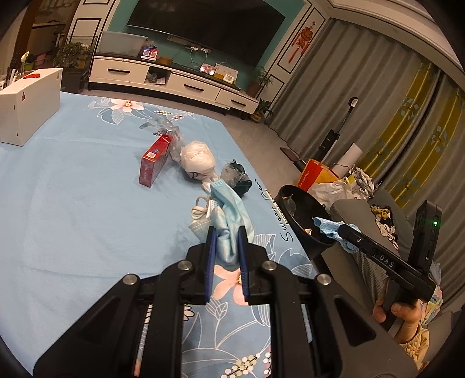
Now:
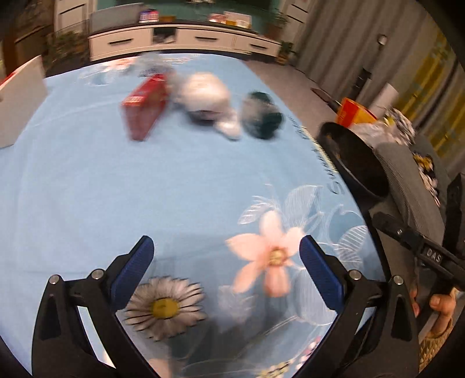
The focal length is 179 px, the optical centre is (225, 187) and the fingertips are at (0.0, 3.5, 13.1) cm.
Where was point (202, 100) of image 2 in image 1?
[197, 165]
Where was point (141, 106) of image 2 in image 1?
[154, 161]
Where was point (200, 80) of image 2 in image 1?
[197, 149]
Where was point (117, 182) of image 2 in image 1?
[131, 215]
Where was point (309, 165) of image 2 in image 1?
[268, 219]
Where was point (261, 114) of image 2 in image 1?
[236, 180]
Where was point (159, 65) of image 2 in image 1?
[163, 124]
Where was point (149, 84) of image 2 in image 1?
[160, 144]
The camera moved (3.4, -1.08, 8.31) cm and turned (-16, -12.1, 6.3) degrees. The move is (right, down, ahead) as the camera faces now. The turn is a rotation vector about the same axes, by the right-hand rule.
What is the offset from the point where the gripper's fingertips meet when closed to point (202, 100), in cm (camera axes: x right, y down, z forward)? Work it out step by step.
Same point in image 1: (197, 165)
Lens distortion: too large to triangulate
Depth by eye ~ 19.2 cm
Right of the camera ~ -2.7 cm
Down from the camera ~ -10.2 cm
From the fingertips = (right, down, depth) - fingertips = (-2.7, -10.2, 19.2) - (0.0, 3.5, 13.1) = (-2.7, -13.7, 6.1) cm
Between the fingers? no
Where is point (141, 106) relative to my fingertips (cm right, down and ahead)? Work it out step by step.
Same point in image 1: (154, 161)
Lens distortion: too large to triangulate
Depth by eye ~ 16.8 cm
Right of the camera ~ -9.2 cm
Down from the camera ~ -8.9 cm
From the fingertips = (right, down, depth) - fingertips = (-9.2, -8.9, 16.8) - (0.0, 3.5, 13.1) = (-9.2, -12.4, 3.7) cm
Between the fingers? no
